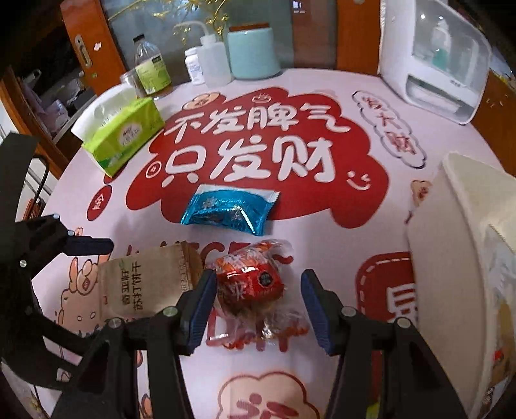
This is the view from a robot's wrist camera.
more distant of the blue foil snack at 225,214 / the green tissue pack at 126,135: green tissue pack
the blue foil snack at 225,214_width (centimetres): 3.6
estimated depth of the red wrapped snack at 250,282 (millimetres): 117
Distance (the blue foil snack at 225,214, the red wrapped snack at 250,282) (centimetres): 6.5
